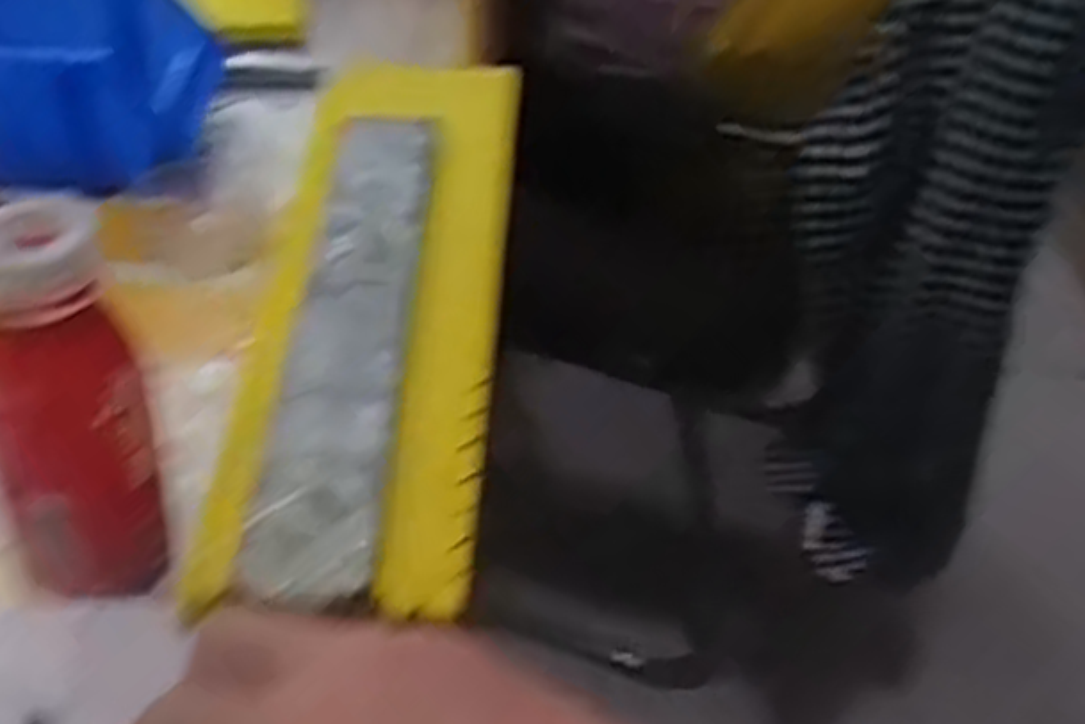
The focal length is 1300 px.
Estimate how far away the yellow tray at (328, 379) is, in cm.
49.6
